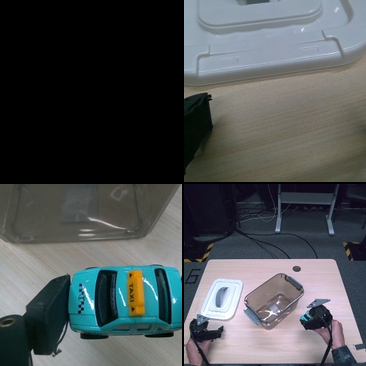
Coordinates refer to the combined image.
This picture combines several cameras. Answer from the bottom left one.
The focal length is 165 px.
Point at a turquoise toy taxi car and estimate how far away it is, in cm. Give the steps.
Location: (127, 299)
Edge pixels: (127, 266), (127, 335)
Size in the image = 335 - 266 = 69 px
True size ≈ 3.4 cm
Distance = focal length · true size / size in the image = 165 · 3.4 / 69 = 8.1 cm
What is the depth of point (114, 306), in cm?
7.6
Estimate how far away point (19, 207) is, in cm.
22.7
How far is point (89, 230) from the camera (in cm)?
21.6
